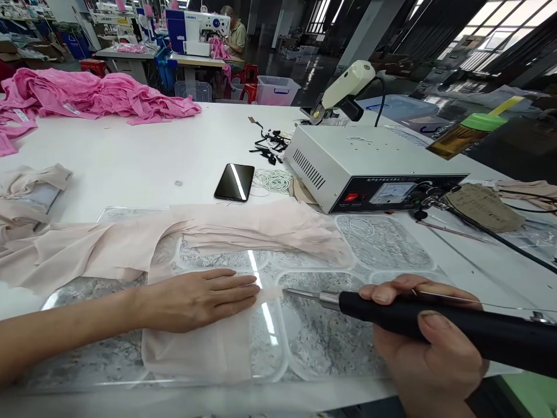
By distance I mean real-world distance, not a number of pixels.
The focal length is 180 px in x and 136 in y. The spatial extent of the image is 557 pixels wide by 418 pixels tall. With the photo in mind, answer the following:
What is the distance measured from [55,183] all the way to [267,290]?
1.553 feet

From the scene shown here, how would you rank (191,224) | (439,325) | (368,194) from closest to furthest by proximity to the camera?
1. (439,325)
2. (191,224)
3. (368,194)

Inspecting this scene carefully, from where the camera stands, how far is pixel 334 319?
27.7 cm

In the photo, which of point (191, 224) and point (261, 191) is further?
point (261, 191)

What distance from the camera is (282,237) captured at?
313 millimetres

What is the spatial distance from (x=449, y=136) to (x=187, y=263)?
82.4 centimetres

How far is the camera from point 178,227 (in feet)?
0.92

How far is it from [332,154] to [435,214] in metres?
0.35

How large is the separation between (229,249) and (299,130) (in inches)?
17.28

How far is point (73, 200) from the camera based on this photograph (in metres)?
0.28

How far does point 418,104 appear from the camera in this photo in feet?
5.34

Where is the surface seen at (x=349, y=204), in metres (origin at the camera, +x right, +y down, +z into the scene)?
(0.137, -0.011, 0.430)

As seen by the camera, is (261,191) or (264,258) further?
(261,191)

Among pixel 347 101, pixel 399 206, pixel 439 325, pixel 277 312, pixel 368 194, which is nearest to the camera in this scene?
pixel 439 325

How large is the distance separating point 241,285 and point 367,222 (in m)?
0.33

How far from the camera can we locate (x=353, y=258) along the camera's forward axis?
0.37 metres

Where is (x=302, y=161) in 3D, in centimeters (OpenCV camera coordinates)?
(5.4, -16.0, 49.9)

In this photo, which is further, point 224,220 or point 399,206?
point 399,206

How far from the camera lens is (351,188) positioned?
1.292ft

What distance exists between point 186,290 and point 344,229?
333 mm

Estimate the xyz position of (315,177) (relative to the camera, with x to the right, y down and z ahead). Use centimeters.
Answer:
(7.6, -9.6, 45.8)

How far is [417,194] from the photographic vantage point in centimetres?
48.5

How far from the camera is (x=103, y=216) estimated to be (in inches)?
10.22
